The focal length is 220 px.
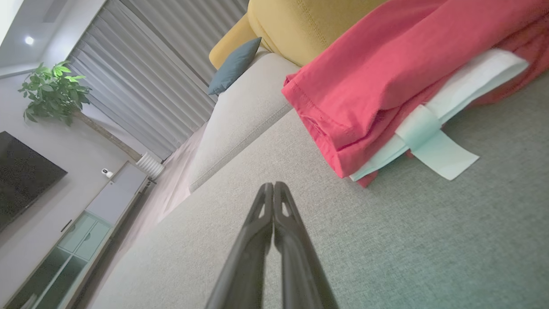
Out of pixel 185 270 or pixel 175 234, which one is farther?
pixel 175 234

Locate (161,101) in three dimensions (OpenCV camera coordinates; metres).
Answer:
(-1.887, -0.886, 3.706)

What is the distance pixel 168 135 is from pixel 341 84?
426.9 centimetres

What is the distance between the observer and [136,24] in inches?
125.89

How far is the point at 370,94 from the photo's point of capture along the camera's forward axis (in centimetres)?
16.7

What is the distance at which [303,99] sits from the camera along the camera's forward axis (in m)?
0.226

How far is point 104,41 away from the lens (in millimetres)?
3236

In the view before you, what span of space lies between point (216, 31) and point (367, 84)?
12.355 ft

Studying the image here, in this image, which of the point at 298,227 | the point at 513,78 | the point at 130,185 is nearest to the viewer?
the point at 298,227

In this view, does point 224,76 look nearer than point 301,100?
No

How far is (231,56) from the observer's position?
181.3 centimetres

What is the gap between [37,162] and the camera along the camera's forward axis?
2229mm

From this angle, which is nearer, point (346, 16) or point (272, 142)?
point (272, 142)

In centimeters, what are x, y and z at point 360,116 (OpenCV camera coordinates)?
(6.6, -2.9, 17.3)

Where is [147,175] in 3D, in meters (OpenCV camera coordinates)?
(-1.804, 0.296, 3.064)

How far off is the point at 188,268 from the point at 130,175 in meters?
3.108

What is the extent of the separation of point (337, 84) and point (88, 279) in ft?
9.785

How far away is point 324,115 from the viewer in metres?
0.206

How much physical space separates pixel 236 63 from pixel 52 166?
7.984ft

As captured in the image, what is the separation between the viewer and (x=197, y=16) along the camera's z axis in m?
3.256

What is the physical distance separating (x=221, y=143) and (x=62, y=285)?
80.93 inches

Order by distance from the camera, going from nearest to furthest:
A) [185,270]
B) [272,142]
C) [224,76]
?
[185,270], [272,142], [224,76]

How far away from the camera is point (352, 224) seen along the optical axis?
6.71 inches
